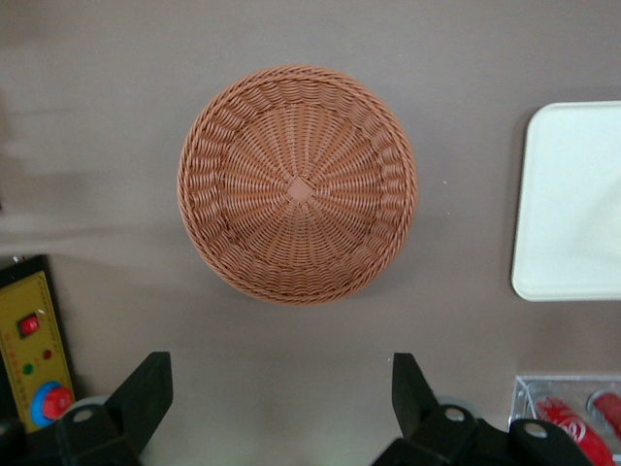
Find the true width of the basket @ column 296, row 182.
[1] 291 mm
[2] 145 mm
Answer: 1
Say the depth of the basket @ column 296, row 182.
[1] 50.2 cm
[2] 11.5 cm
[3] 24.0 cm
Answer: 1
